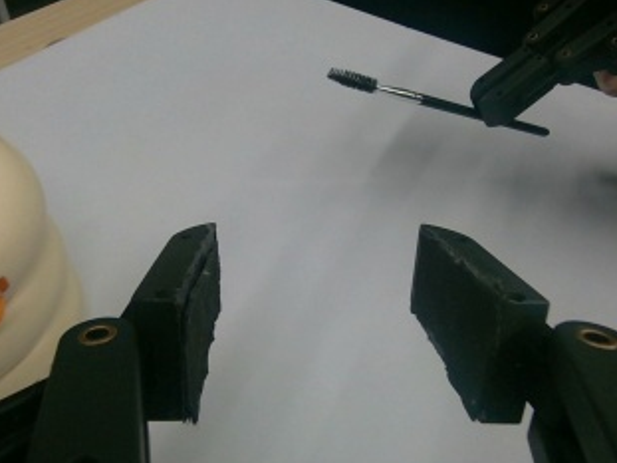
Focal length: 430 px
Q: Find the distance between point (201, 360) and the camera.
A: 0.082m
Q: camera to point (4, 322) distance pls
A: 0.143m
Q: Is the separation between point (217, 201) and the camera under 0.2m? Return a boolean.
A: false
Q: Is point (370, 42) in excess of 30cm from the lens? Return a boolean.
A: true
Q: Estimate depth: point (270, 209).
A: 0.287m
